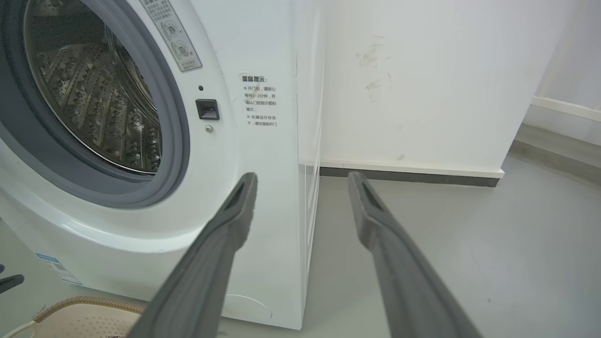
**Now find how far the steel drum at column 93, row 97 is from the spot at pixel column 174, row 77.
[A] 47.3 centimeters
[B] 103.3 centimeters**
A

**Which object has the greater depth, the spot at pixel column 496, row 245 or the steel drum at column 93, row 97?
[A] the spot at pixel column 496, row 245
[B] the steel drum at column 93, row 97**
A

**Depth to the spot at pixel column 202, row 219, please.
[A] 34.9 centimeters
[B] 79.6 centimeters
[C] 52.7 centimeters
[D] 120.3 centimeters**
A

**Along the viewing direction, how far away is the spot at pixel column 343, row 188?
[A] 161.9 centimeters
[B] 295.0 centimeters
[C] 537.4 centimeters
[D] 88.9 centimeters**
D

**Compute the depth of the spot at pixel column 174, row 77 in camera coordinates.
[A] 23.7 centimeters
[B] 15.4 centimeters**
A

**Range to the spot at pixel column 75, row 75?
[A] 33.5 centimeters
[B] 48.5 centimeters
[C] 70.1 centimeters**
B

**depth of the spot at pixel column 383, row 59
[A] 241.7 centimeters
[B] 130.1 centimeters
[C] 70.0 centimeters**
C

